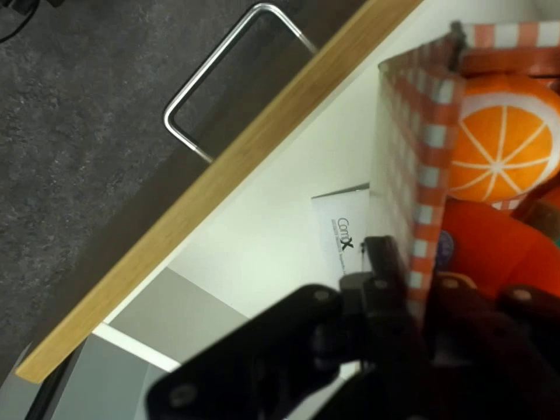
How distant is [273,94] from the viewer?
211 mm

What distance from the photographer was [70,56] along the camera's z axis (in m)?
0.98

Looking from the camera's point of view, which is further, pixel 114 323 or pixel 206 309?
pixel 206 309

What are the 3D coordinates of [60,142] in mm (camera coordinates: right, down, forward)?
(-532, -164, 1085)

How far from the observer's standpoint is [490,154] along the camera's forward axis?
5.88 inches

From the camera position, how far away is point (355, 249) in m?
0.40

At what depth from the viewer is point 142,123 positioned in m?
1.07

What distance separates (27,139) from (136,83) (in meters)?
0.31

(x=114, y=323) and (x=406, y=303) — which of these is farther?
(x=114, y=323)

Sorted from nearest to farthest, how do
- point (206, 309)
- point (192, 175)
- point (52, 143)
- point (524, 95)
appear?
point (524, 95) → point (192, 175) → point (206, 309) → point (52, 143)

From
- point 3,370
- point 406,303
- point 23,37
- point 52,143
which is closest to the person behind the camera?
point 406,303

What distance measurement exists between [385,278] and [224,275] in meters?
0.30

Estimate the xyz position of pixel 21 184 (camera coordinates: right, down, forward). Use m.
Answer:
(-0.653, -0.066, 1.136)

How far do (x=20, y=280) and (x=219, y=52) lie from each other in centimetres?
128.9

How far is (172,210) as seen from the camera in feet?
0.77

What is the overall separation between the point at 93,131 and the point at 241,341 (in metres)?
1.09

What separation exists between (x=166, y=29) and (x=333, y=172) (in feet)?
2.49

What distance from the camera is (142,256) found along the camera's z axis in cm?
24.8

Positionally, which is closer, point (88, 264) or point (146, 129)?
point (88, 264)

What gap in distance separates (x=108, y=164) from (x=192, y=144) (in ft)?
2.99

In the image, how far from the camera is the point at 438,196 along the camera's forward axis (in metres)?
0.10

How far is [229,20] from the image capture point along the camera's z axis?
957mm

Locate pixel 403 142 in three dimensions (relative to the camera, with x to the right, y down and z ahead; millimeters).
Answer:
(36, -20, 123)
